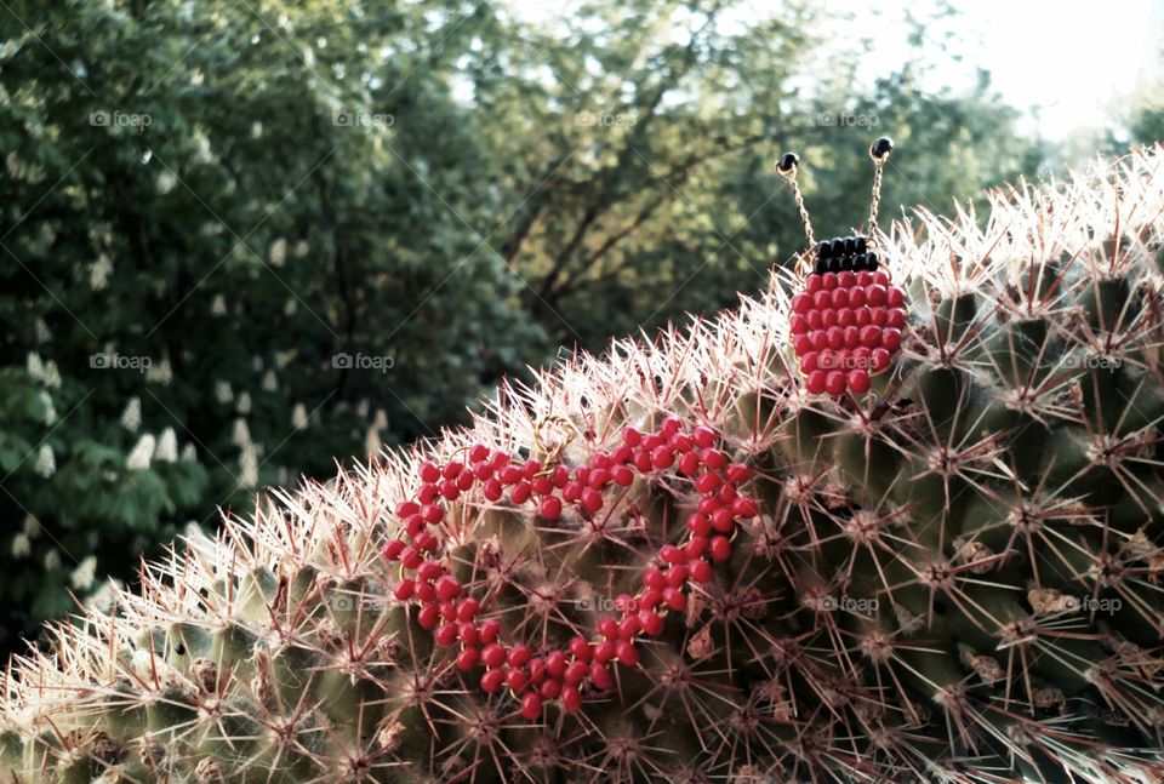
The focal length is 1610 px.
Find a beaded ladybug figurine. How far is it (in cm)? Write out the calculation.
Pixel: (844, 299)
Edge pixels: (844, 392), (871, 147)
Apparent size = √((871 - 844)² + (392 - 147)²) = 246 px
Real size ≈ 3.4 cm
Depth = focal length · real size / apparent size = 1610 · 3.4 / 246 = 22.3 cm
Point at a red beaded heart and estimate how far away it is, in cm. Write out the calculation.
Pixel: (549, 504)
Edge pixels: (418, 613), (749, 475)
Apparent size = √((749 - 418)² + (613 - 475)²) = 359 px
Real size ≈ 5.0 cm
Depth = focal length · real size / apparent size = 1610 · 5.0 / 359 = 22.4 cm
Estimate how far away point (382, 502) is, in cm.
24.1
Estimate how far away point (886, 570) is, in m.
0.216
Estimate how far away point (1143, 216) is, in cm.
22.1
